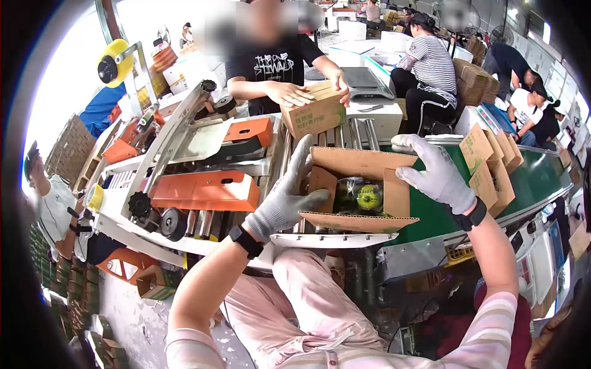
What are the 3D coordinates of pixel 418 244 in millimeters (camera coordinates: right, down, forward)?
(342, 172, 510)

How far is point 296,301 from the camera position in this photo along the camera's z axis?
44.0cm

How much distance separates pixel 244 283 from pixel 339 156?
50.8 centimetres

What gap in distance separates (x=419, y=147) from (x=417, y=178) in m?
0.050

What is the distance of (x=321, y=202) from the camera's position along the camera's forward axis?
315 mm

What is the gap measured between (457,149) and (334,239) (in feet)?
2.546

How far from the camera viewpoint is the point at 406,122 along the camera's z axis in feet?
3.615

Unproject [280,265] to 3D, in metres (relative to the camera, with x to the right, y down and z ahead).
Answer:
(-0.079, 0.205, 0.478)

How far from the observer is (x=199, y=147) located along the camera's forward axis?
427mm

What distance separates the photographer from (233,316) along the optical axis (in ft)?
1.463

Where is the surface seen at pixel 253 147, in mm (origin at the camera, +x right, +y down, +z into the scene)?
(-183, -136, 585)

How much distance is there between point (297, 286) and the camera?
0.444 meters

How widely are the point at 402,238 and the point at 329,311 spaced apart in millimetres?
314

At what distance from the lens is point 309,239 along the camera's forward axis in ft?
1.404

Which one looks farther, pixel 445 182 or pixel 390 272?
pixel 390 272

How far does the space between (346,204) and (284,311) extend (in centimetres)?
47.5

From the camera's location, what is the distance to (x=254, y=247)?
0.287 meters

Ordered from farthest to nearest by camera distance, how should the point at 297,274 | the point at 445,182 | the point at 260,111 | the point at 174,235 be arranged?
the point at 260,111
the point at 297,274
the point at 174,235
the point at 445,182

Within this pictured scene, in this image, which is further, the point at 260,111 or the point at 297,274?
the point at 260,111

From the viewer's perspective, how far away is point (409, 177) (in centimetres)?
28.1

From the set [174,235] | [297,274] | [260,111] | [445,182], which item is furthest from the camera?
[260,111]

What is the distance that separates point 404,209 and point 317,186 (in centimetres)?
15.7
